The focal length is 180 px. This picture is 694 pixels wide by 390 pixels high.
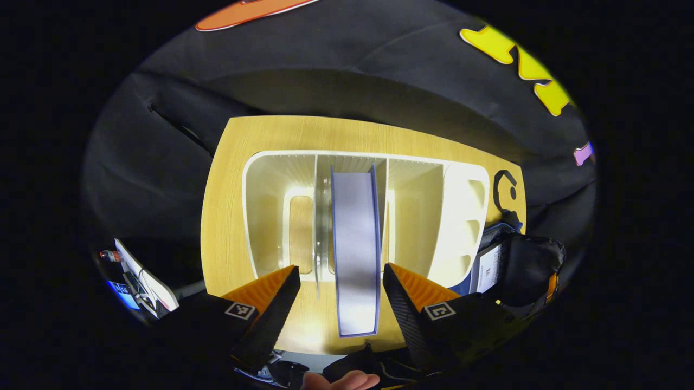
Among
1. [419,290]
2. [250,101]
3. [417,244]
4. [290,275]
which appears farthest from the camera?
[250,101]

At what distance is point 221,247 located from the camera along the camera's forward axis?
28.3 cm

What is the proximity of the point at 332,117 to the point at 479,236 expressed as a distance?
1.308 ft

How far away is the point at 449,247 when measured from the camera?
191mm

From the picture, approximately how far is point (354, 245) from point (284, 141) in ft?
1.052

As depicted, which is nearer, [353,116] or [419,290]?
[419,290]

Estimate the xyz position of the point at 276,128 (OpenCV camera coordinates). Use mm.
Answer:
(-161, -180, 343)

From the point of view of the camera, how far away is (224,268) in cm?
27.4

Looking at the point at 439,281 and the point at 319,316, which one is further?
the point at 319,316

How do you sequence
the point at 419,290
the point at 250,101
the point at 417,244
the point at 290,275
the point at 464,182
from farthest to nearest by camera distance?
the point at 250,101
the point at 417,244
the point at 464,182
the point at 290,275
the point at 419,290

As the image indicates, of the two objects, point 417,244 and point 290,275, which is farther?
point 417,244

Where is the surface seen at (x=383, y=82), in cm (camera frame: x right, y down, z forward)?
(6.7, -23.2, 23.4)

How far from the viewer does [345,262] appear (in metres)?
0.107

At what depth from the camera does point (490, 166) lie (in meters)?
0.397

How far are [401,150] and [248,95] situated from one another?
38.0cm

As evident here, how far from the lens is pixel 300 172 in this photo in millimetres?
235

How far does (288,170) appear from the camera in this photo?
224 millimetres

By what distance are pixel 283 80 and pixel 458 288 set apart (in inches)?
25.52

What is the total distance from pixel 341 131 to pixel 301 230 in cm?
25.2

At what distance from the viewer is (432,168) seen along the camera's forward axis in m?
0.201

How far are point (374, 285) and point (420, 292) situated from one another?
3.4 centimetres

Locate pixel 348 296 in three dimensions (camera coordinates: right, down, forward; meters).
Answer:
(0.002, 0.079, 0.102)

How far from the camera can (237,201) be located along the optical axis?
306 mm
